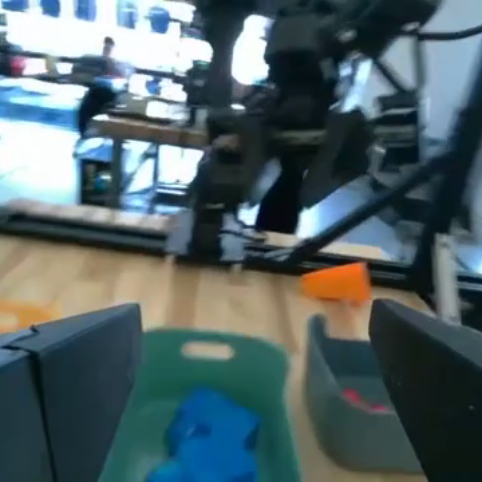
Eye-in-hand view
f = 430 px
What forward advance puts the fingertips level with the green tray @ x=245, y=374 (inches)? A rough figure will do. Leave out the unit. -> 10
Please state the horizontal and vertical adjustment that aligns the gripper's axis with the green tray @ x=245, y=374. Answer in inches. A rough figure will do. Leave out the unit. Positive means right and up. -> 1, -8
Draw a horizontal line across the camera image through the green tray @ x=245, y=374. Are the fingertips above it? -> yes
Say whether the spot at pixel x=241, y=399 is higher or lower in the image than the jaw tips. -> lower
